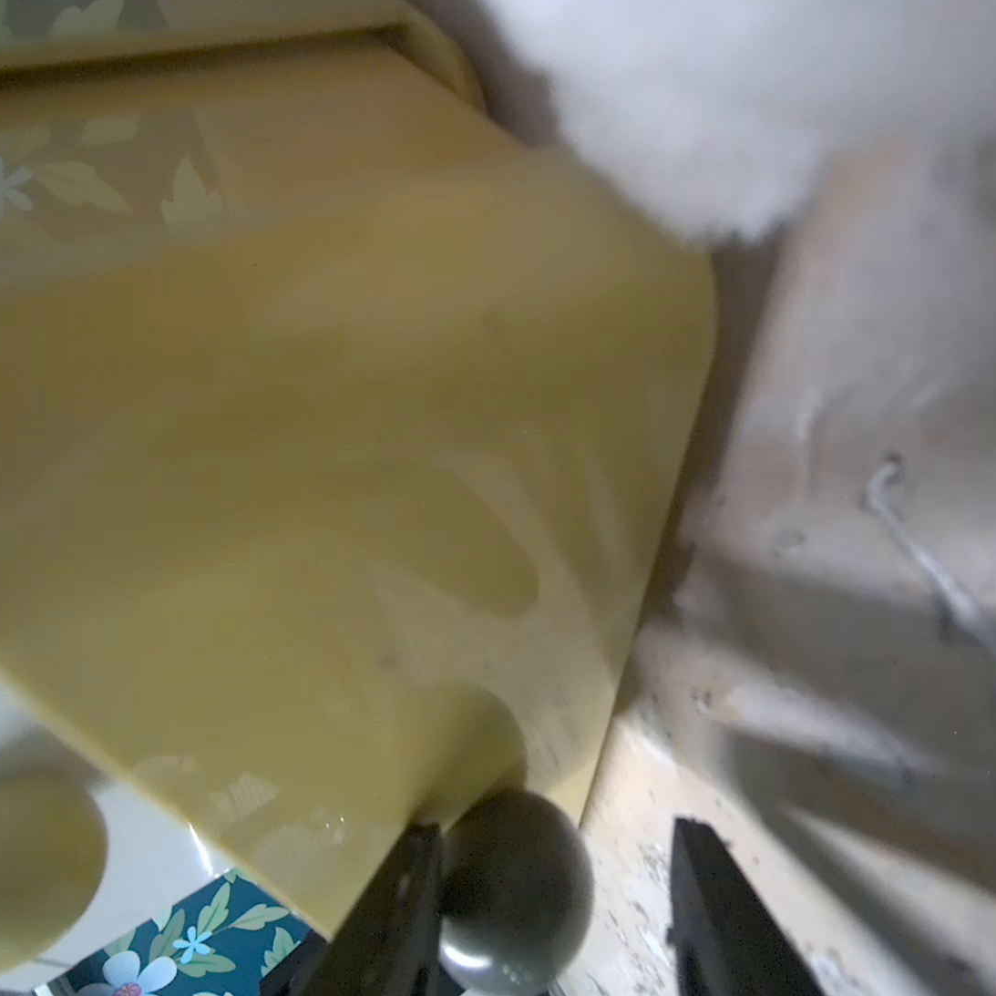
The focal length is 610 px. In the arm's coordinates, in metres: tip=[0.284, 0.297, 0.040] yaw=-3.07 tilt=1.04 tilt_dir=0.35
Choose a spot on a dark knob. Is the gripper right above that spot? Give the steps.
Dark knob: at (514, 895)
Going straight down, the gripper lands at: (542, 859)
Gap right in the image ~ 0.001 m
Gap up in the image ~ -0.001 m
Image right, in the arm's axes = (cos(yaw), sin(yaw)) = (cos(-3.07), sin(-3.07)) = (-0.997, -0.072)
Image up, in the arm's axes = (-sin(yaw), cos(yaw)) = (0.072, -0.997)
Move = gap right * image right + gap up * image up = 0.001 * (-0.997, -0.072) + (-0.001) * (0.072, -0.997) = (-0.001, 0.001) m
Goal = tip + move = (0.284, 0.297) + (-0.001, 0.001) = (0.283, 0.298) m
Length of the move = sqrt((-0.001)**2 + 0.001**2) = 0.001 m
Lined up (within 0.02 m)? 0.001 < 0.02, so yes
